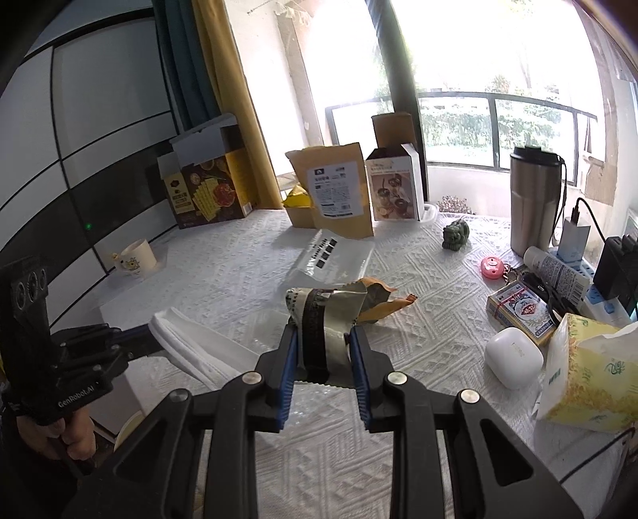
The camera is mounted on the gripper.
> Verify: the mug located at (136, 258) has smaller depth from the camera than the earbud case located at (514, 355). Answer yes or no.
no
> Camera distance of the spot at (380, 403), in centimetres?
7.1 centimetres.
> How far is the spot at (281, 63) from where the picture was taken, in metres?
1.693 metres from the camera.
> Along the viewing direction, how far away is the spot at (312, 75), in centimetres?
The camera is 186.5 centimetres from the spot at (312, 75).
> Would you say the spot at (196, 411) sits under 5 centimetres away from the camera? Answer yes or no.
no
